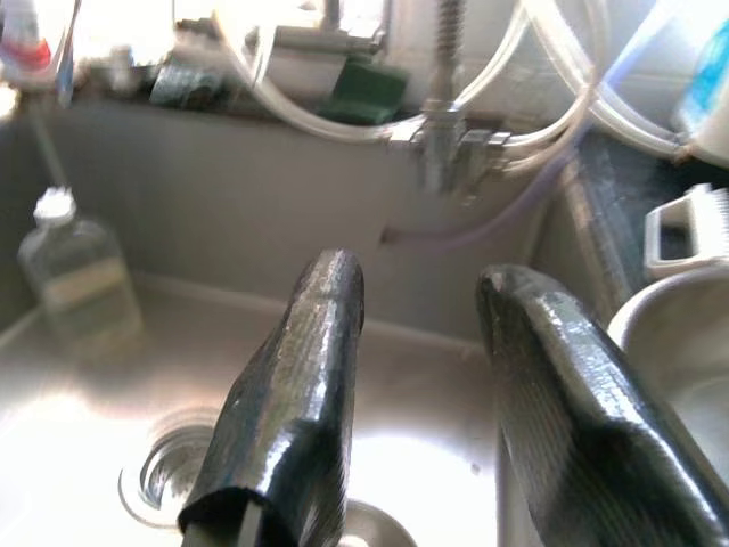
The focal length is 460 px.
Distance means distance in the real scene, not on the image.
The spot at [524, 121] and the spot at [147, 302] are 0.46 m apart.
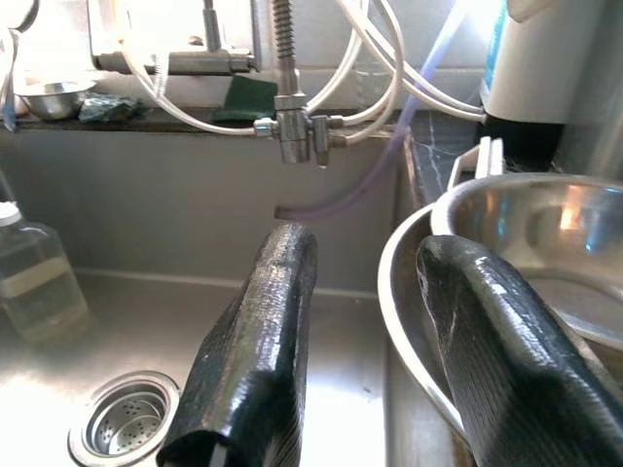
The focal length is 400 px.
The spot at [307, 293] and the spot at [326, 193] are 0.38 m apart.
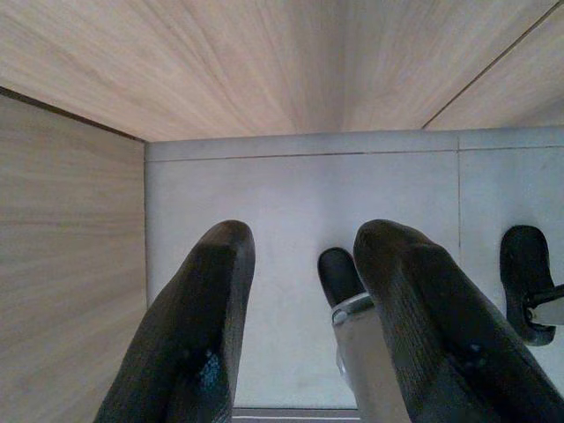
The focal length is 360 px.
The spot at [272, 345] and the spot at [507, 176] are 0.52 m apart.
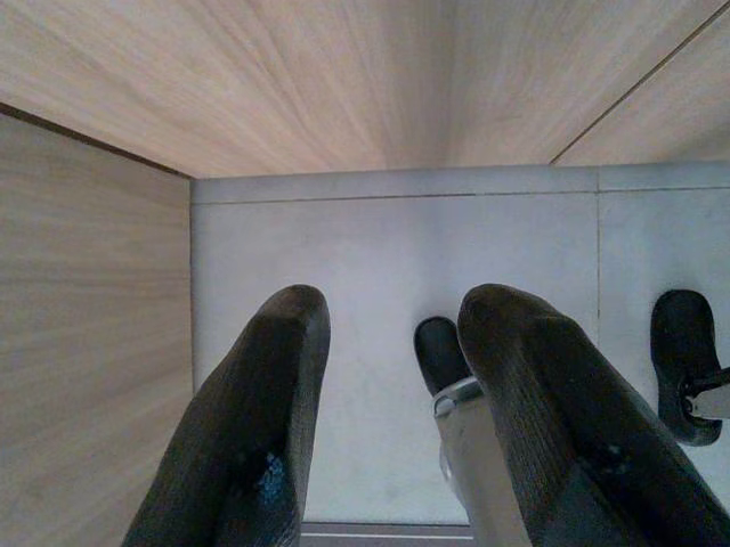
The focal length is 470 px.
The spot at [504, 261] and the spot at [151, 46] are 0.50 m apart.
